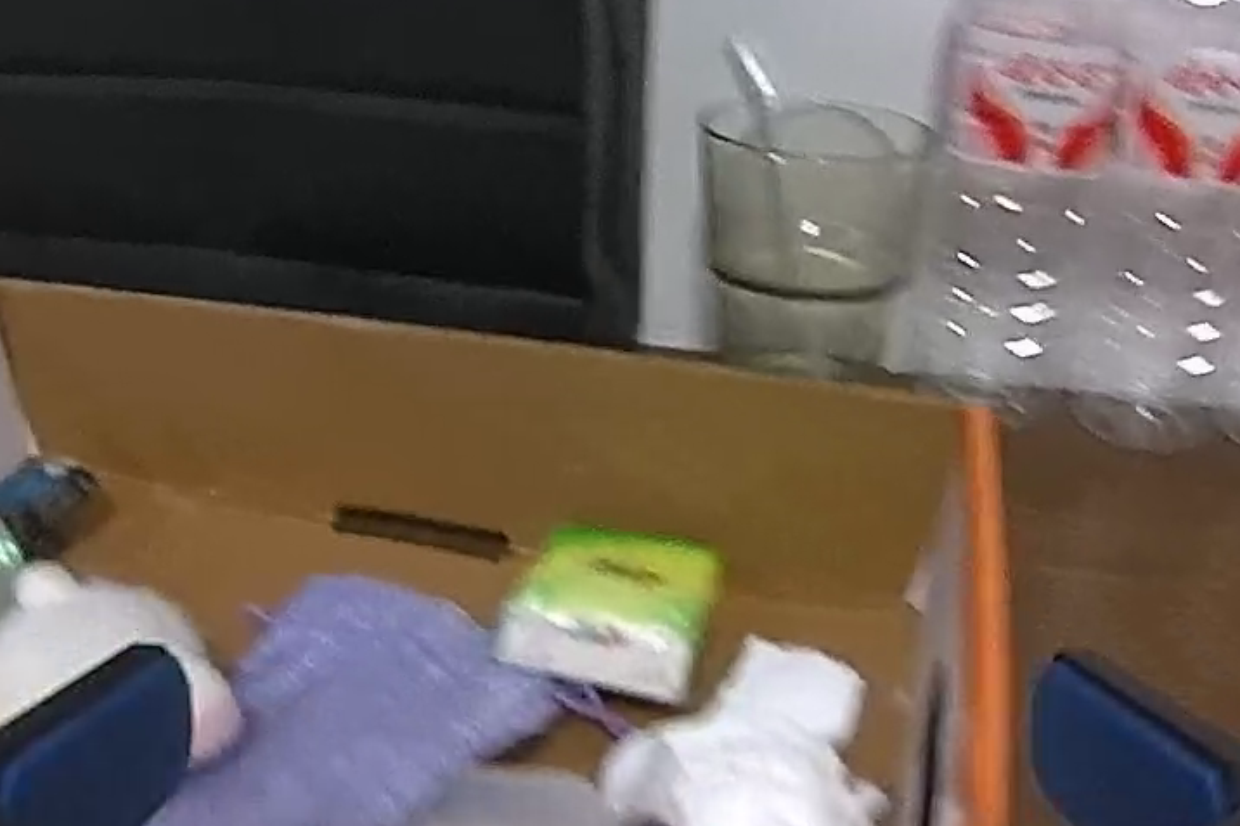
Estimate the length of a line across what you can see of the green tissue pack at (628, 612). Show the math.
Actual span: about 5.3 cm
Opposite edges: (513, 581), (707, 633)
Span in the image = sqrt((707 - 513)^2 + (633 - 581)^2) = 201 px
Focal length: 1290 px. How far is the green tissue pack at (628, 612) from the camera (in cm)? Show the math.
Depth = focal length * actual span / span in the image = 1290 * 5.3 / 201 = 34.0 cm
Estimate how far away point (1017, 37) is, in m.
0.42
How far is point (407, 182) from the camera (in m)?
0.43
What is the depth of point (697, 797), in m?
0.26
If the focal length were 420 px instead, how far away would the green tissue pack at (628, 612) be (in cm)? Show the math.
Depth = focal length * actual span / span in the image = 420 * 5.3 / 201 = 11.1 cm
